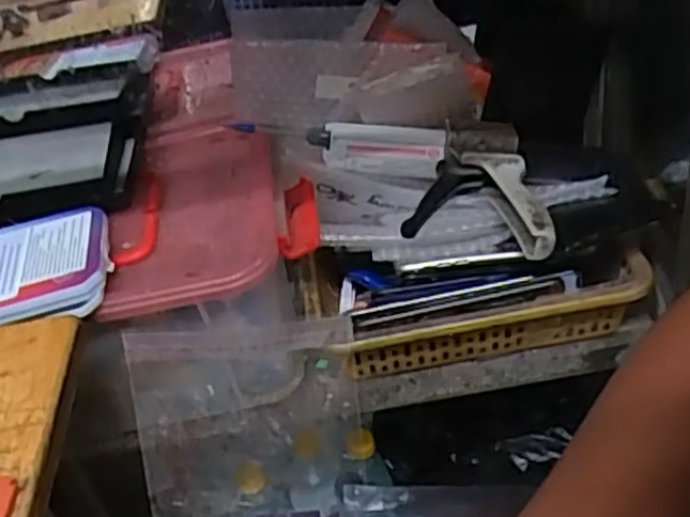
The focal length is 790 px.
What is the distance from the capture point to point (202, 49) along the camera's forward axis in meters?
0.776

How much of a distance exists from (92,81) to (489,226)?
1.178 ft

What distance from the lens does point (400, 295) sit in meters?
0.598

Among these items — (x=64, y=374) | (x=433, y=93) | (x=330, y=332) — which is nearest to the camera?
(x=330, y=332)

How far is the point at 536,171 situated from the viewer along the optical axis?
657 millimetres

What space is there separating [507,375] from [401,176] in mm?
179

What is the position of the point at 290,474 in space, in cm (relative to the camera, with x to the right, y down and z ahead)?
(-6.2, 24.6, 89.7)

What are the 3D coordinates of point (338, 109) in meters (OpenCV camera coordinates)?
(-0.005, -0.121, 0.641)

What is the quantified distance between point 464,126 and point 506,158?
0.172ft

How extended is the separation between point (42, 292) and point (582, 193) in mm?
403

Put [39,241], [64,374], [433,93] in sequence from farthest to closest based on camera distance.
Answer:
[433,93] → [39,241] → [64,374]

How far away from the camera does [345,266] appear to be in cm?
67.7

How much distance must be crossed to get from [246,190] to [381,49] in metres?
0.146

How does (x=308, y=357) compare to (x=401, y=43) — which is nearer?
(x=401, y=43)

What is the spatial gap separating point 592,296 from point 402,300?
136 millimetres

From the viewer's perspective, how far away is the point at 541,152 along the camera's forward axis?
656 mm

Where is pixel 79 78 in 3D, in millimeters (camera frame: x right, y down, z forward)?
(-233, -158, 685)

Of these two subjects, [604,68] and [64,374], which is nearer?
[64,374]

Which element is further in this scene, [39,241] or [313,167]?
[313,167]

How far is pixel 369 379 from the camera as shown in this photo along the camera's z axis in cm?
63.4

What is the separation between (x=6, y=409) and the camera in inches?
16.82

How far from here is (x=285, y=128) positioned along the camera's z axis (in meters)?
0.660

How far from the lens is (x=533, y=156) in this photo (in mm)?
655
